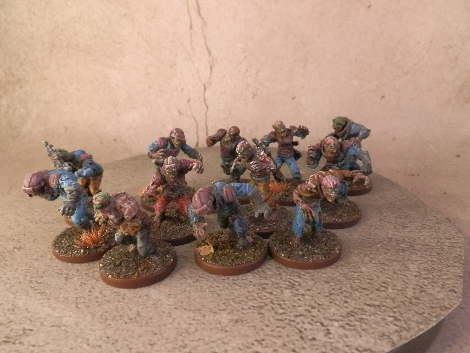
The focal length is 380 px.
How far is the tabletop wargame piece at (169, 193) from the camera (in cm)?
14.3
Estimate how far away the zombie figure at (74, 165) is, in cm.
16.9
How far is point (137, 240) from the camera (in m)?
0.111
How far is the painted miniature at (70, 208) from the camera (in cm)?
13.6
